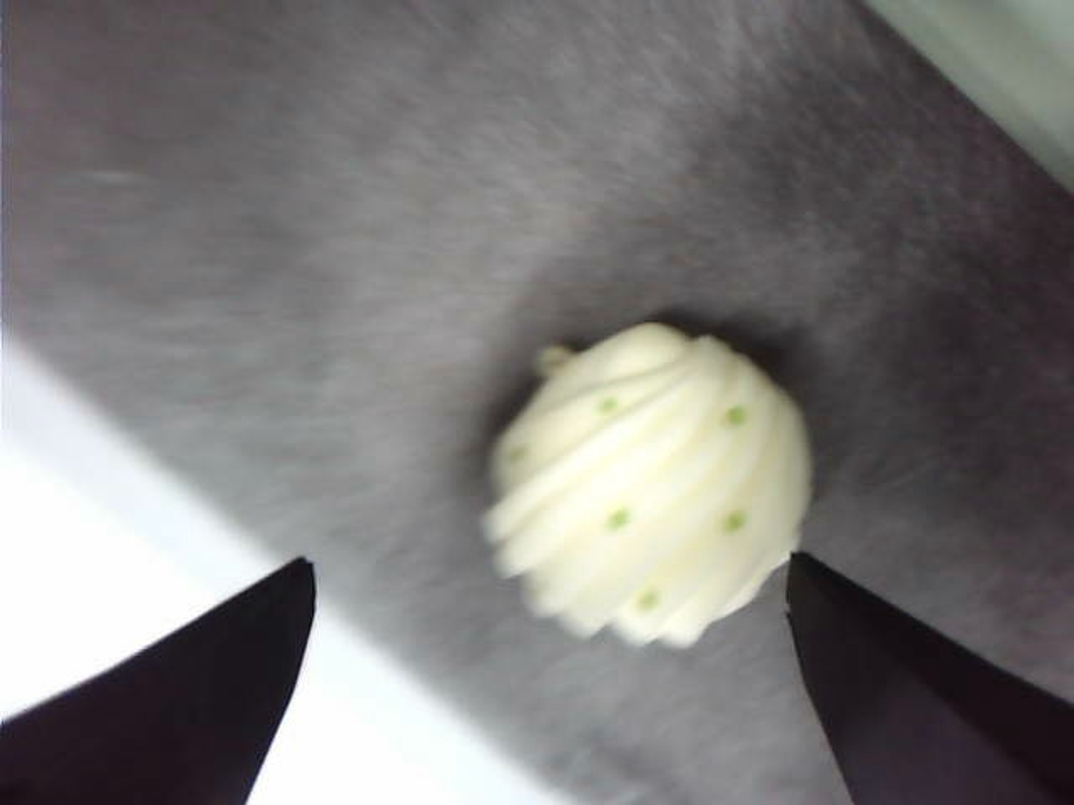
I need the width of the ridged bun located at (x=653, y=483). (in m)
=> 0.055 m
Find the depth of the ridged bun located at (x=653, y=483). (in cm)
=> 12.1 cm
